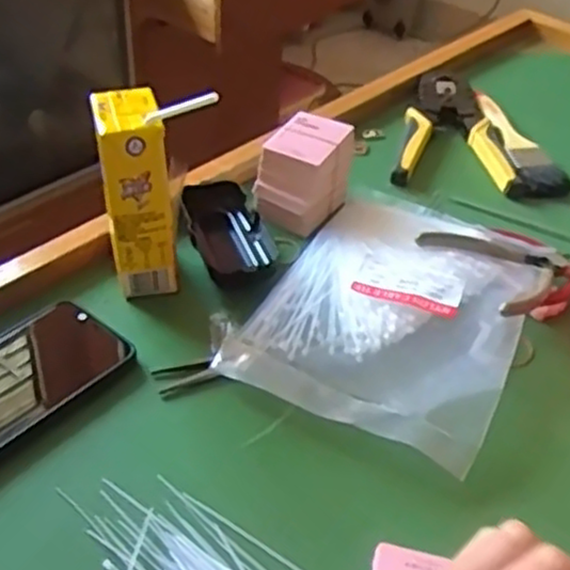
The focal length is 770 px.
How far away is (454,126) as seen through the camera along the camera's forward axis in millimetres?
719

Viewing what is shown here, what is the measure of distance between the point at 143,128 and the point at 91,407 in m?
0.169

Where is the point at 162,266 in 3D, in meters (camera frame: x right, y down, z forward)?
(-0.083, -0.013, 0.517)

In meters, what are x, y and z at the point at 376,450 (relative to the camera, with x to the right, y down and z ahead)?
(0.051, 0.093, 0.437)

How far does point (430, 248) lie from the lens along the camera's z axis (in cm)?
55.6

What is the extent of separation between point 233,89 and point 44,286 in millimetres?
865

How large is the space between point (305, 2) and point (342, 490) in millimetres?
1141

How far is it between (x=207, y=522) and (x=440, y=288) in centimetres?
22.1

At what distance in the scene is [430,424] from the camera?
439 mm

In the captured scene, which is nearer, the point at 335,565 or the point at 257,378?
the point at 335,565

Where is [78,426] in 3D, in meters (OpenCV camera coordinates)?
(-0.121, 0.083, 0.446)

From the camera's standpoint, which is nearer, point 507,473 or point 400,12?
point 507,473

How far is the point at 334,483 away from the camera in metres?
0.438

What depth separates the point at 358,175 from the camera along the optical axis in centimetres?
67.5

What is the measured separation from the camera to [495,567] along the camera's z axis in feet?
0.847

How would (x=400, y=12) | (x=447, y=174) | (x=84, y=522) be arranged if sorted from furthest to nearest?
(x=400, y=12) > (x=447, y=174) > (x=84, y=522)

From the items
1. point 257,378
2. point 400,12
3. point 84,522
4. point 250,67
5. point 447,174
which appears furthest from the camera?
point 400,12

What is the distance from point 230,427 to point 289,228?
194mm

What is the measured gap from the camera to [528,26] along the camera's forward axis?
2.921 ft

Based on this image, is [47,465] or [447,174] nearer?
[47,465]

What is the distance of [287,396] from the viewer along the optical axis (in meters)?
0.459

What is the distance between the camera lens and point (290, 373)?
474mm

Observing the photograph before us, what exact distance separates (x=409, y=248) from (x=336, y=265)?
2.10 inches
